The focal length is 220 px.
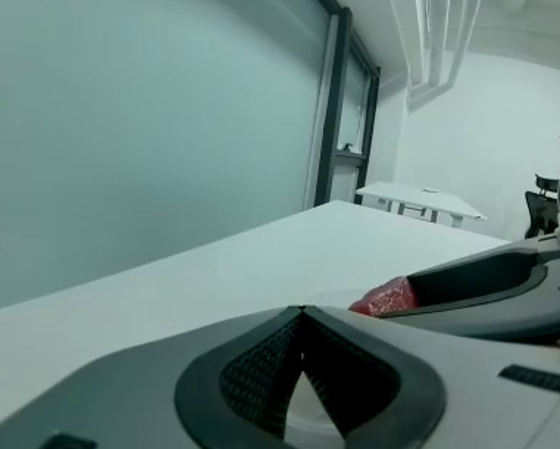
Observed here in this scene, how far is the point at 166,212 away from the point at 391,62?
6.609ft

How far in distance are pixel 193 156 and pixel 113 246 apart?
1.069 ft

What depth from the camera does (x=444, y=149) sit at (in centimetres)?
227.7

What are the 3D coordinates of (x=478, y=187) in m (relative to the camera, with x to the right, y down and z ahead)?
(2.480, -0.415, 2.139)

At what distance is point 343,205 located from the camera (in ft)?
2.06

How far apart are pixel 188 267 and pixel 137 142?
1.288ft

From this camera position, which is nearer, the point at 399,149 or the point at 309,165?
the point at 309,165

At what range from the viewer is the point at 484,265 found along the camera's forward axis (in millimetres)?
104

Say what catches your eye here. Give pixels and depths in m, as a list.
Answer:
- meat (385, 296): 0.116 m

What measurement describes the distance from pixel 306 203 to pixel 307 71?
728mm

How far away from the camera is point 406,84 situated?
1543 mm

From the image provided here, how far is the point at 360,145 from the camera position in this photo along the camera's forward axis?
1.89 m

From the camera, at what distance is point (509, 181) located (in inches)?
74.21

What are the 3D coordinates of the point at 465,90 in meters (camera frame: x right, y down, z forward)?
(2.305, -1.651, 1.929)

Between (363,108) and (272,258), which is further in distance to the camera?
(363,108)

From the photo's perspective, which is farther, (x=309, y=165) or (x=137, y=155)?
(x=309, y=165)

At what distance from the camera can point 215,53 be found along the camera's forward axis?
1.793ft

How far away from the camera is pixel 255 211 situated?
0.94 meters
